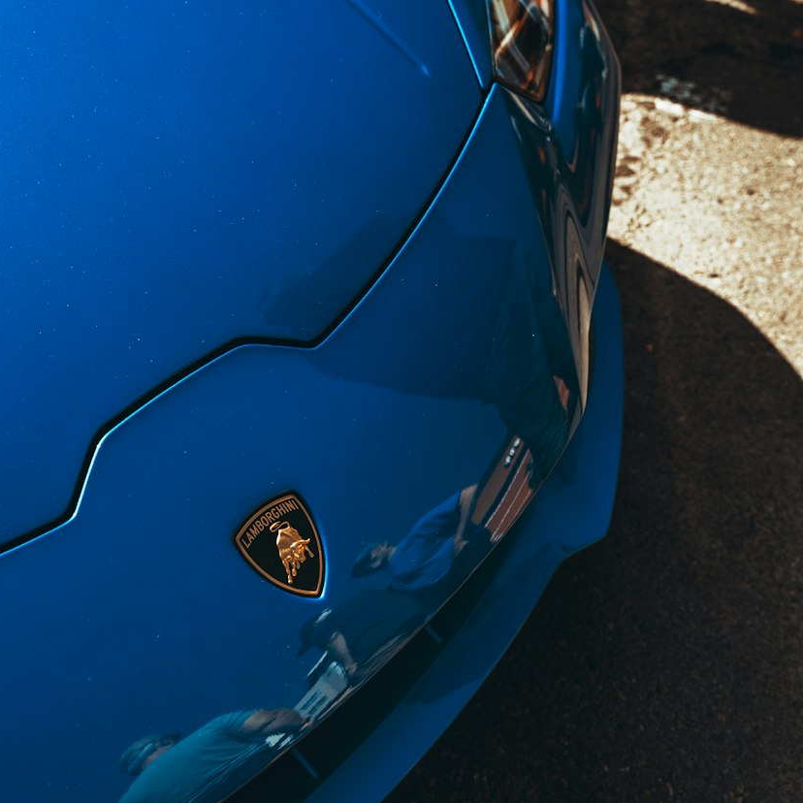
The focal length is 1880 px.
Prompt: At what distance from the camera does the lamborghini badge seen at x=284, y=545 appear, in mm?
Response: 1254 mm

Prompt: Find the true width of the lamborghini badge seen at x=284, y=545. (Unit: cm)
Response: 7.0 cm

